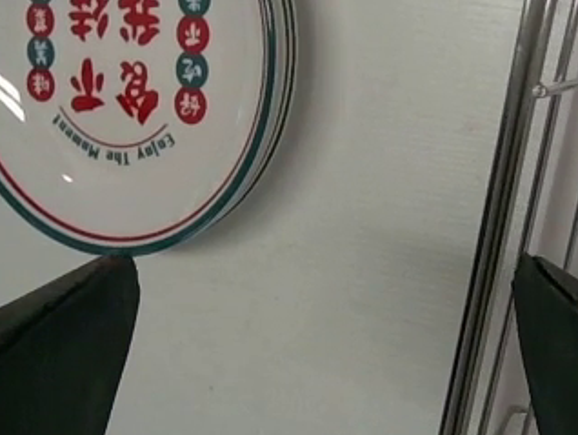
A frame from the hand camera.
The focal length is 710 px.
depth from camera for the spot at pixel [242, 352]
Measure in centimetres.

38.3 cm

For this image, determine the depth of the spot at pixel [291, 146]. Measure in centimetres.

34.3 cm

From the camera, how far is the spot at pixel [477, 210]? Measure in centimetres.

30.6 cm

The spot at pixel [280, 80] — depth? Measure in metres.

0.299 m

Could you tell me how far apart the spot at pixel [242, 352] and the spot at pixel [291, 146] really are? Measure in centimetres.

11.5 cm

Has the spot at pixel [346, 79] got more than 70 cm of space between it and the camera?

no

